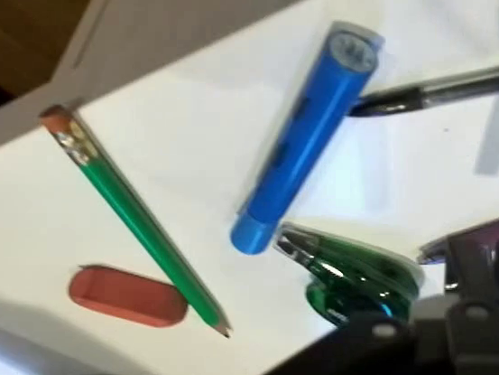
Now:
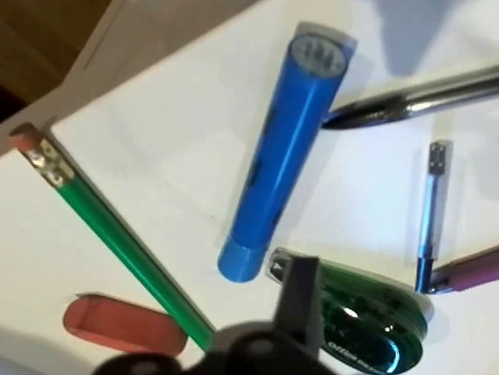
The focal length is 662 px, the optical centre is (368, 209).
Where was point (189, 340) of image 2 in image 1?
[190, 308]
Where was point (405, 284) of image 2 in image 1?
[401, 255]
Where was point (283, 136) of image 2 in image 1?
[311, 123]
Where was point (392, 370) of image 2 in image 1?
hidden
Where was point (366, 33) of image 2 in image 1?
[390, 31]
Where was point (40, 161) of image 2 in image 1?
[68, 141]
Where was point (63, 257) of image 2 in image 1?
[70, 231]
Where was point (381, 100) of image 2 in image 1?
[400, 92]
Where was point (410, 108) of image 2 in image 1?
[427, 100]
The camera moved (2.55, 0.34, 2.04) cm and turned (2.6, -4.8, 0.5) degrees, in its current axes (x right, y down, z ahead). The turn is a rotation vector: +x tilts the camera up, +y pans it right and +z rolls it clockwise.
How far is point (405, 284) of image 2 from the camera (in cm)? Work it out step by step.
Same point in image 1: (401, 255)
Lens distortion: small
With the camera's turn undone = (401, 255) rotated by (-2.6, 4.8, -0.5) degrees = (458, 285)
Disparity in x = 458 - 405 = 53 px
Pixels from centre = 458 - 368 = 90 px
Depth = (focal length * move right - pixels from centre * move ahead) / disparity = (662 * 2.55 - 90 * 2.04) / 53 = (1688.1 - 183.6) / 53 = 1504.5 / 53 = 28.4 cm
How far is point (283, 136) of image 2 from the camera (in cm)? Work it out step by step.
Same point in image 1: (311, 123)
Lens distortion: small
With the camera's turn undone = (311, 123) rotated by (-2.6, 4.8, -0.5) degrees = (366, 154)
Disparity in x = 366 - 283 = 83 px
Pixels from centre = 366 - 368 = -2 px
Depth = (focal length * move right - pixels from centre * move ahead) / disparity = (662 * 2.55 - (-2) * 2.04) / 83 = (1688.1 - (-4.08)) / 83 = 1692.18 / 83 = 20.4 cm
